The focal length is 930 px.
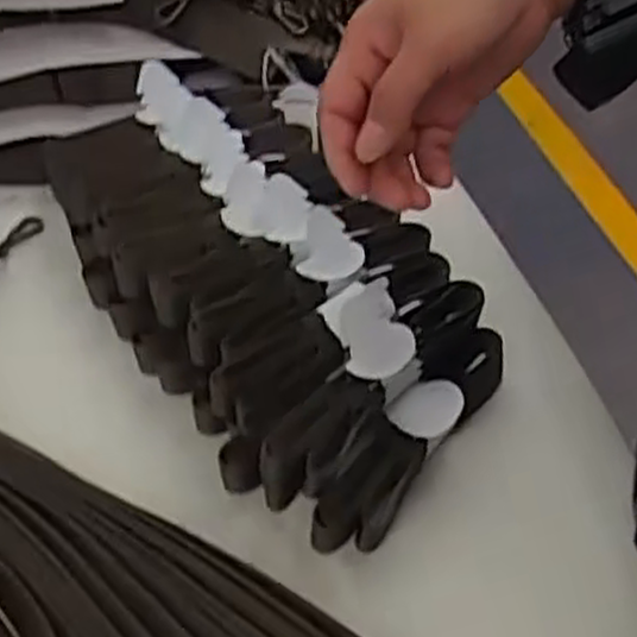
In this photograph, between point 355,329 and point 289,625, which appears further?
point 355,329

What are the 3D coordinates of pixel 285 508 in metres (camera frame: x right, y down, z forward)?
(-0.021, 0.125, 0.610)

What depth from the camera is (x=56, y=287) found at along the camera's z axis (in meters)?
0.798

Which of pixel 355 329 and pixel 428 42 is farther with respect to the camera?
pixel 355 329

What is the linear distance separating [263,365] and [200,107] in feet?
0.858

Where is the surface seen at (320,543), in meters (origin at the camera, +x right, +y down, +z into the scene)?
(0.001, 0.144, 0.589)

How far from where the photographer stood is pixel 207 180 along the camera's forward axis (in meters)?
0.746

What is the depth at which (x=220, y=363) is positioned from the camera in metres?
0.611

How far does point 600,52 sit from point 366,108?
110mm

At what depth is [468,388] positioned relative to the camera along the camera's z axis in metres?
0.642

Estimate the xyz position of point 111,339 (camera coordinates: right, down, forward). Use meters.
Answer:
(-0.165, 0.017, 0.762)

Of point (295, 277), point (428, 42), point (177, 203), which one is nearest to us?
point (428, 42)

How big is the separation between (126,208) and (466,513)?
338 mm

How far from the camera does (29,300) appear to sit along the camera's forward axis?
78.6 centimetres

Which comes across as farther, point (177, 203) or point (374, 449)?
point (177, 203)

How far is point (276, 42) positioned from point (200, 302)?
383mm

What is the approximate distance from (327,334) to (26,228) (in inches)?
13.70

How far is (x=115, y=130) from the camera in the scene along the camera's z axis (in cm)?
80.5

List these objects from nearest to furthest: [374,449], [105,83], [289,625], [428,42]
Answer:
[428,42], [289,625], [374,449], [105,83]

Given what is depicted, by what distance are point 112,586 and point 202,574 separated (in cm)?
5.7

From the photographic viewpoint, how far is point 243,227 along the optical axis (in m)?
0.701

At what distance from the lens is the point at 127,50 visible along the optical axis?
89.8 centimetres

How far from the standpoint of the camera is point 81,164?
2.525ft
